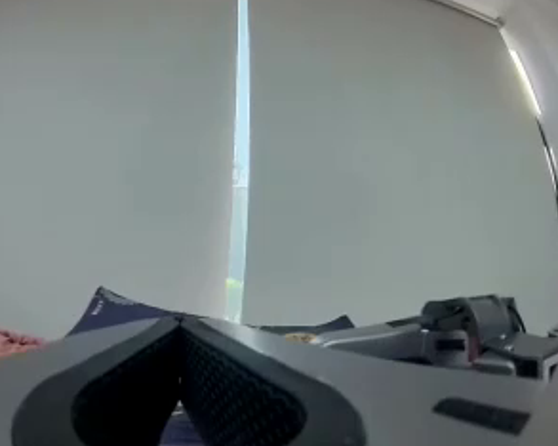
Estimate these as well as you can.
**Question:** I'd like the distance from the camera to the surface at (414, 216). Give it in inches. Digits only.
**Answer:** 38.9

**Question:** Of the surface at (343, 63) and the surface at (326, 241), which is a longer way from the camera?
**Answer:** surface at (343, 63)

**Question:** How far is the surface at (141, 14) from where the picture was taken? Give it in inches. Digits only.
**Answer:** 34.7

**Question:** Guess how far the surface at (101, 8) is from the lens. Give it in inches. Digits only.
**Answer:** 33.1

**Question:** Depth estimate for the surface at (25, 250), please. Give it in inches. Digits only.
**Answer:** 25.1

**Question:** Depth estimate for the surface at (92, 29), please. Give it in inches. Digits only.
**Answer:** 32.0

